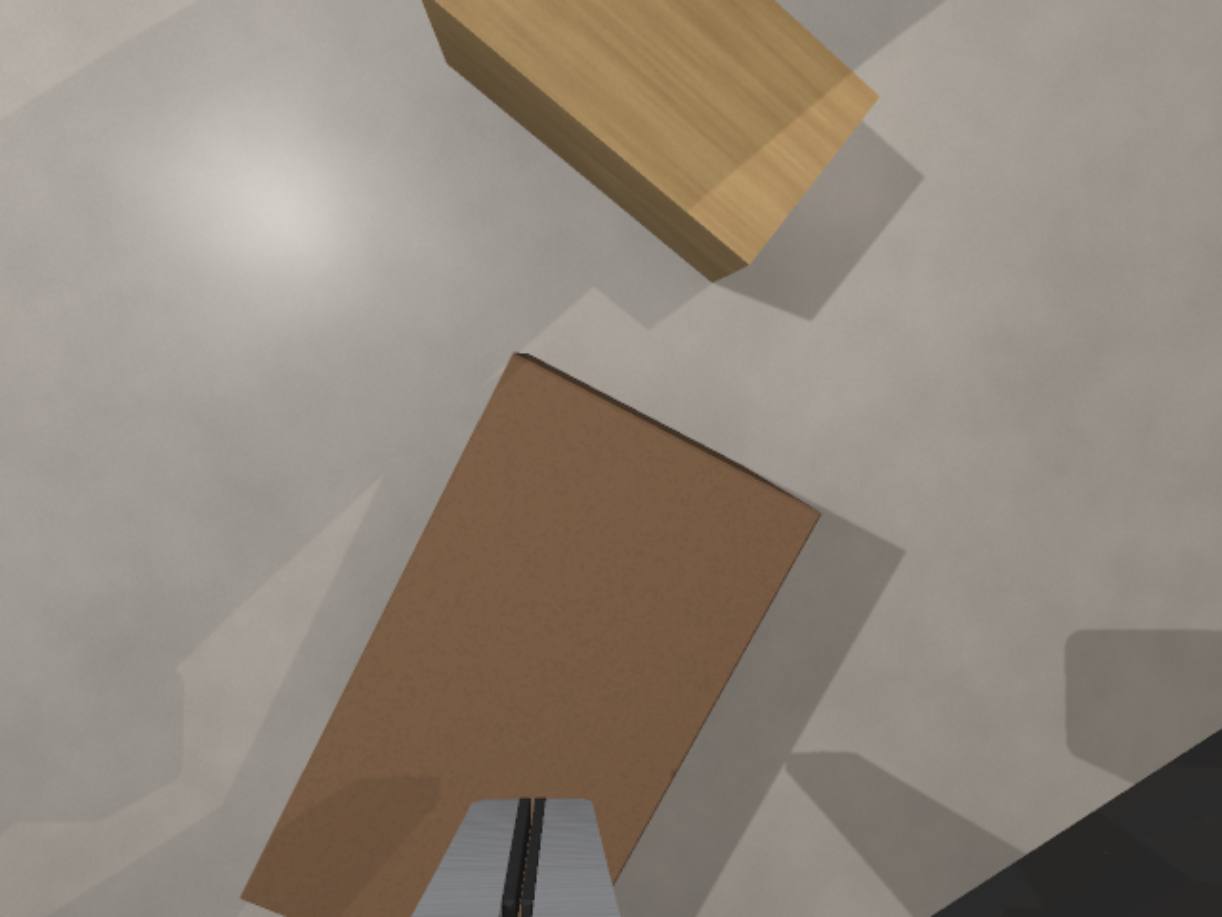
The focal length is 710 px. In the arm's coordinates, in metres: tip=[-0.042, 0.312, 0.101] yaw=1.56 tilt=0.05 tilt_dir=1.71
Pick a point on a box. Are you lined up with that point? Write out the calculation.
Box: pixel (535, 644)
Where the gripper would land: (542, 661)
Gap right in the picture ≈ -0.002 m
Gap up in the picture ≈ 0.004 m
Picture right, in the arm's axes = (cos(yaw), sin(yaw)) = (cos(1.56), sin(1.56)) = (0.011, 1.000)
Picture up, in the arm's axes = (-sin(yaw), cos(yaw)) = (-1.000, 0.011)
Move = gap right · picture right + gap up · picture up = -0.002 · (0.011, 1.000) + 0.004 · (-1.000, 0.011) = (-0.004, -0.002) m
New position = tip + move = (-0.042, 0.312) + (-0.004, -0.002) = (-0.046, 0.310) m
Distance to move = √((-0.004)² + (-0.002)²) = 0.004 m
Lined up (within 0.02 m)? 0.004 < 0.02, so yes
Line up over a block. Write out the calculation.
Block: pixel (667, 106)
Where the gripper would land: (542, 661)
Gap right in the picture ≈ 0.031 m
Gap up in the picture ≈ 0.127 m
Picture right, in the arm's axes = (cos(yaw), sin(yaw)) = (cos(1.56), sin(1.56)) = (0.011, 1.000)
Picture up, in the arm's axes = (-sin(yaw), cos(yaw)) = (-1.000, 0.011)
Move = gap right · picture right + gap up · picture up = 0.031 · (0.011, 1.000) + 0.127 · (-1.000, 0.011) = (-0.127, 0.032) m
New position = tip + move = (-0.042, 0.312) + (-0.127, 0.032) = (-0.169, 0.344) m
Distance to move = √((-0.127)² + 0.032²) = 0.131 m
Lined up before the move (within 0.02 m)? 0.131 ≥ 0.02, so no
